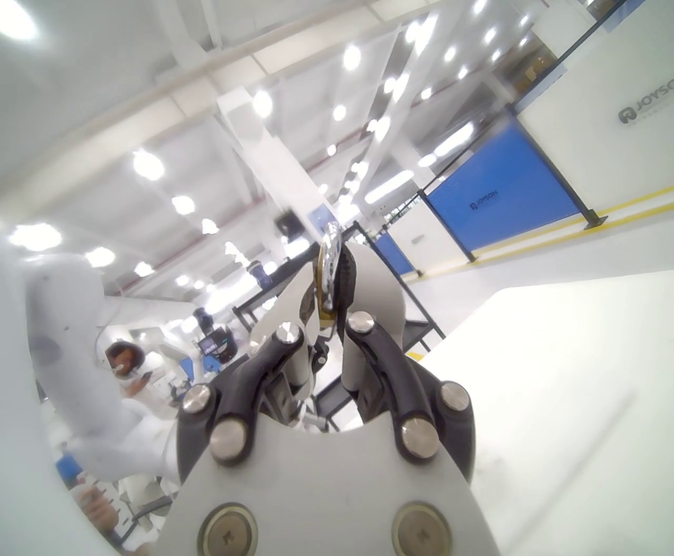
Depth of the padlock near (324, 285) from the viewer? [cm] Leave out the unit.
12.0
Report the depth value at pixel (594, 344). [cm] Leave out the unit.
33.6
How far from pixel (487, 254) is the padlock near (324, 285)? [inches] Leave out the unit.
140.3
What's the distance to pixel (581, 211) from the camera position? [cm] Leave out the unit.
196.9
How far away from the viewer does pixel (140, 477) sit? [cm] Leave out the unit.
116.1
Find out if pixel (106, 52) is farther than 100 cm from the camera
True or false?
true
